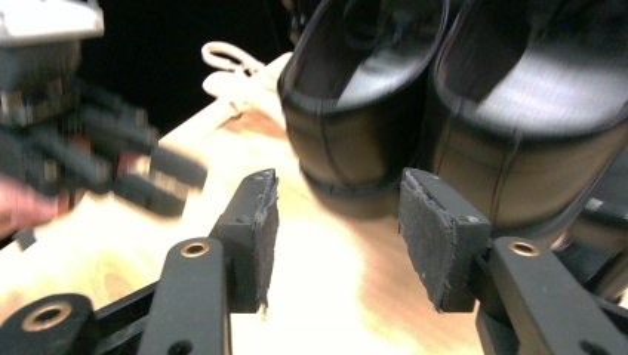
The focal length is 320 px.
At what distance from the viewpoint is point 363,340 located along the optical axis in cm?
24.8

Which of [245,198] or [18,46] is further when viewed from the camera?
[18,46]

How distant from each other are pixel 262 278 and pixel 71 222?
0.461 meters

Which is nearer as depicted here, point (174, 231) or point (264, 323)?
point (264, 323)

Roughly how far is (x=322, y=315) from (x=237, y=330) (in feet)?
0.243

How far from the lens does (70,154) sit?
18.1 cm

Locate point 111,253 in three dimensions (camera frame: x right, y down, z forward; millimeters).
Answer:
(-232, 88, 368)

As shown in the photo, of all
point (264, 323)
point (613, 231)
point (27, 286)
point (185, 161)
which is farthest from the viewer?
point (27, 286)

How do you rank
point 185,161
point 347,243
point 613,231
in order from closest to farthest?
1. point 613,231
2. point 185,161
3. point 347,243

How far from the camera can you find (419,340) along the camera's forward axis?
9.44 inches

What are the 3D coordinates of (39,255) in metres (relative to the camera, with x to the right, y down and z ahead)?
(-0.336, 0.096, 0.392)

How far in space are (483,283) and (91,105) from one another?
25.5 cm

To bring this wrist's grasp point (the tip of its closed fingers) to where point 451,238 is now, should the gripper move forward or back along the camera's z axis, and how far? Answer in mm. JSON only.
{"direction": "back", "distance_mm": 38}

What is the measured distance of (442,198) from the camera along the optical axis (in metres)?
0.083

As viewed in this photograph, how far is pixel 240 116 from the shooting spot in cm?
51.2

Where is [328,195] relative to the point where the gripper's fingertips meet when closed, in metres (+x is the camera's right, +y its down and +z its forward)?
(0.000, 0.005, 0.090)

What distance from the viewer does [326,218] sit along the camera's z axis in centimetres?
33.7

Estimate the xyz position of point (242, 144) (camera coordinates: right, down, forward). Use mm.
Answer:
(-101, -47, 459)

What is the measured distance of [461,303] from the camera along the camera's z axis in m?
0.079

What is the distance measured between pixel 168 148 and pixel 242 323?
0.534ft

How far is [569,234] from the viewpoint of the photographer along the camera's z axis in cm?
18.1

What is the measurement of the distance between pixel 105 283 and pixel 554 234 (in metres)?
0.396

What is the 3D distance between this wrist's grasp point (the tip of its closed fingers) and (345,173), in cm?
7.5

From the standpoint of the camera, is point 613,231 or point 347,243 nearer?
point 613,231

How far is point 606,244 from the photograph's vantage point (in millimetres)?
174

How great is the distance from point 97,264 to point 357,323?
300mm

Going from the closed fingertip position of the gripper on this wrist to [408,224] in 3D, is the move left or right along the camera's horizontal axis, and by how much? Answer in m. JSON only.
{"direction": "right", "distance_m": 0.021}
